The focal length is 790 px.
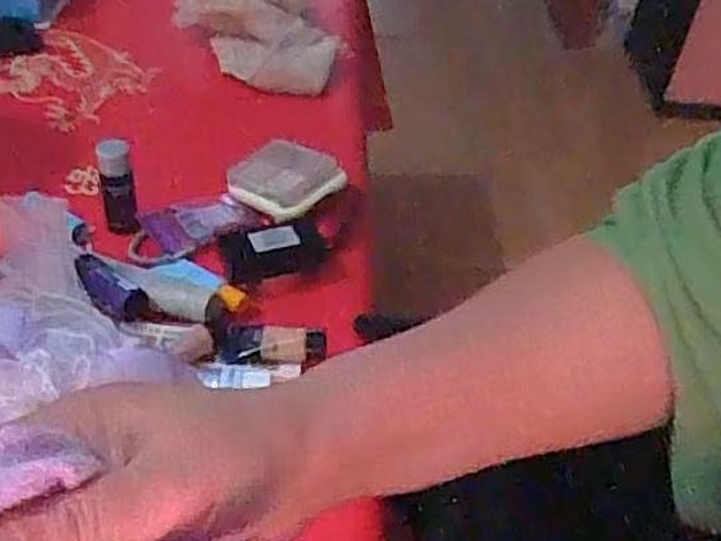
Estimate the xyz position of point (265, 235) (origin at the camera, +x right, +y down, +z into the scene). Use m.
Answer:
(-0.063, -0.023, 0.519)

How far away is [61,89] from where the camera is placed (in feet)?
2.29

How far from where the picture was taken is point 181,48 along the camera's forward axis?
0.83 meters

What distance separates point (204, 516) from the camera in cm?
23.0

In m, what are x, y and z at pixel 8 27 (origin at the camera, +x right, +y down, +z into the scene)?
(-0.342, -0.237, 0.736)

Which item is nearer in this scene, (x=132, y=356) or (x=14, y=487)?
(x=14, y=487)

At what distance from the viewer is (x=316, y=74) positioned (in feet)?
2.50

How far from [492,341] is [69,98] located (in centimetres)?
52.1

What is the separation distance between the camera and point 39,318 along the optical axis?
16.39 inches

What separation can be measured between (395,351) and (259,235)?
0.23 metres

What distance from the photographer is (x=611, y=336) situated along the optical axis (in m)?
0.34

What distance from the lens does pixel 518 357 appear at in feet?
1.04

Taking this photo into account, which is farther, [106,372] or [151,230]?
[151,230]

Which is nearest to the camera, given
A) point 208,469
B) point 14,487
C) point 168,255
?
point 14,487

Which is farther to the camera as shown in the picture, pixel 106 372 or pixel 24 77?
pixel 24 77

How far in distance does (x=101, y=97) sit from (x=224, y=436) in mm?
531

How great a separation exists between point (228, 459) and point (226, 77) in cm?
56.2

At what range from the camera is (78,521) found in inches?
8.32

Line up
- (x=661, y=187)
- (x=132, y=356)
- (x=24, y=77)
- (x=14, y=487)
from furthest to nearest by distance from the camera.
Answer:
(x=24, y=77)
(x=132, y=356)
(x=661, y=187)
(x=14, y=487)

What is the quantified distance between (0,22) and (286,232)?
417 millimetres

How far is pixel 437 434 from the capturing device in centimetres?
30.2

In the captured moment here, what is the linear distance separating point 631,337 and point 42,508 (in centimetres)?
24.0

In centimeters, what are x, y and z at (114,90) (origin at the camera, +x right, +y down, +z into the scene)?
(-22.7, -16.7, 71.1)
